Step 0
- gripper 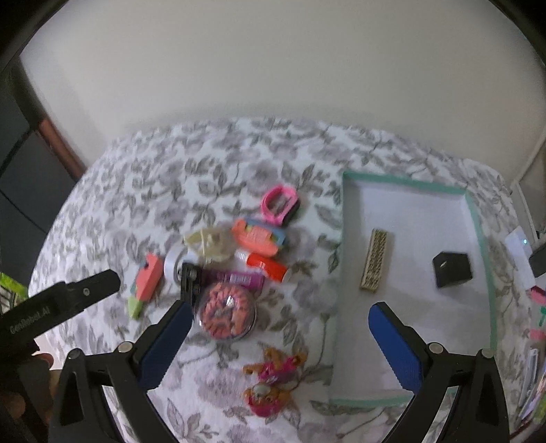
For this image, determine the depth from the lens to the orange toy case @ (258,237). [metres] 0.267 m
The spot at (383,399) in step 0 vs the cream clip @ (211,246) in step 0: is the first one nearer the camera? yes
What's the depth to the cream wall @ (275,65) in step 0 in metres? 0.366 m
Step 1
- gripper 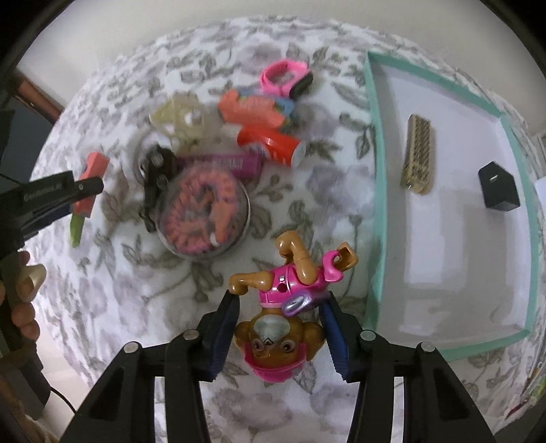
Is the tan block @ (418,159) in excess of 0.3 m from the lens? no
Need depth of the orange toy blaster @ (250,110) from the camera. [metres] 0.154 m
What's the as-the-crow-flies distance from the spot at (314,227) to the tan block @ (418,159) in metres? 0.106 m
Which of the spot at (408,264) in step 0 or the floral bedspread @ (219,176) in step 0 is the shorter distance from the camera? the spot at (408,264) in step 0
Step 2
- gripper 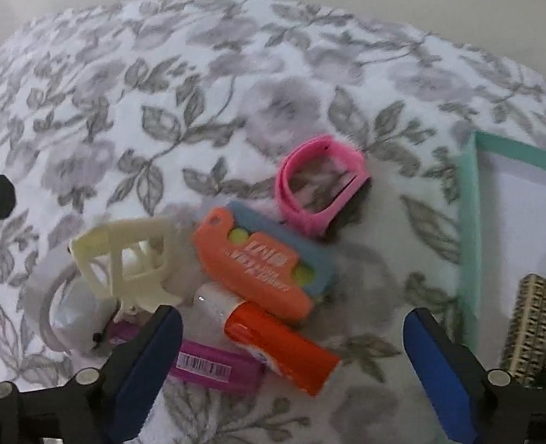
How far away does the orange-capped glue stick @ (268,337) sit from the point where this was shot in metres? 0.137 m
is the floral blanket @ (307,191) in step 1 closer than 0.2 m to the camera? yes
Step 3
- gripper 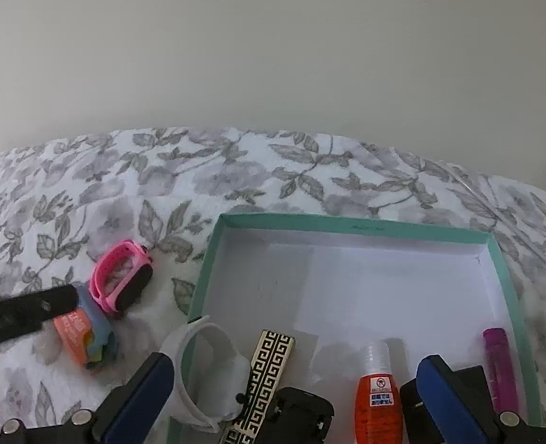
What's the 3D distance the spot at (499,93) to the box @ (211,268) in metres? 0.386 m
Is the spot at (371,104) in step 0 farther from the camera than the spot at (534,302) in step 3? yes
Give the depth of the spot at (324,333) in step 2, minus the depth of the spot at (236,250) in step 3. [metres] -0.077 m
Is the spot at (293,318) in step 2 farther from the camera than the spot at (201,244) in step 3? no
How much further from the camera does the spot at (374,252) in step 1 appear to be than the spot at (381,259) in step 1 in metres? 0.024 m
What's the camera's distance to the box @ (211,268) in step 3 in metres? 0.202 m
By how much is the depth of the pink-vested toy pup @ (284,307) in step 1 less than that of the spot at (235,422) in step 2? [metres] 0.042 m
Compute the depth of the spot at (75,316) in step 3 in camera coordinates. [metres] 0.178 m
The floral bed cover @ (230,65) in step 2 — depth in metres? 0.270 m
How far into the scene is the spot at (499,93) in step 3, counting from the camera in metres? 0.262 m
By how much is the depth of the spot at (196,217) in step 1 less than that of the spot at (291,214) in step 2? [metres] 0.035 m
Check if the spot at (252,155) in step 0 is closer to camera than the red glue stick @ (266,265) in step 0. no
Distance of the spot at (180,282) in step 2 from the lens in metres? 0.176 m
